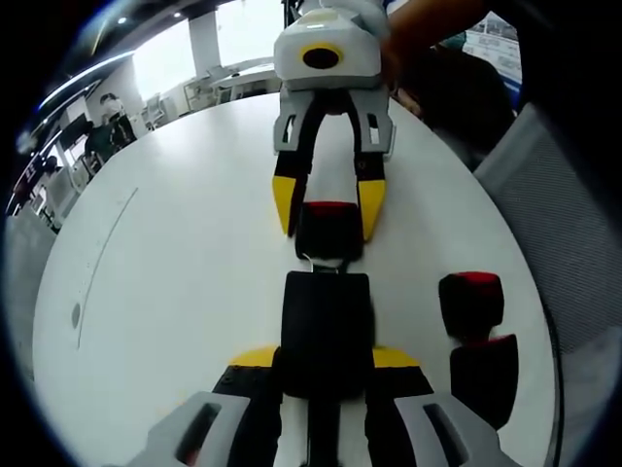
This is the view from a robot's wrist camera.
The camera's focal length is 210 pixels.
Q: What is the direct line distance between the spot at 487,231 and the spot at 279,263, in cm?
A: 23 cm
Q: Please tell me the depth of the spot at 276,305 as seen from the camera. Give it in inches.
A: 6 in
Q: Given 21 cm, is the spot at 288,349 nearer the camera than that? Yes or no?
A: Yes
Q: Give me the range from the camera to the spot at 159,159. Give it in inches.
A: 12 in
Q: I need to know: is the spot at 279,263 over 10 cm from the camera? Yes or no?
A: Yes
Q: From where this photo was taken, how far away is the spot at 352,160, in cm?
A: 24 cm
